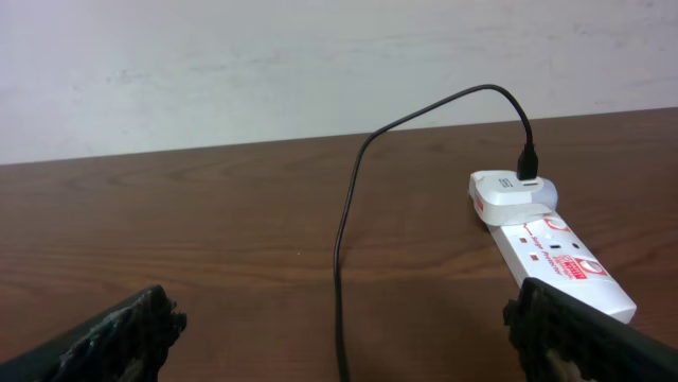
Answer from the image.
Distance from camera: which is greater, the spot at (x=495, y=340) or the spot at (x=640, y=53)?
The spot at (x=640, y=53).
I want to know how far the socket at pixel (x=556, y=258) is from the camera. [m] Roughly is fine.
0.28 m.
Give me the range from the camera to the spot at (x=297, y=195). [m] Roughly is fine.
0.46 m.
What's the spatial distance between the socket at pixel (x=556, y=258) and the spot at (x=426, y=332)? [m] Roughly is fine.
0.13 m.
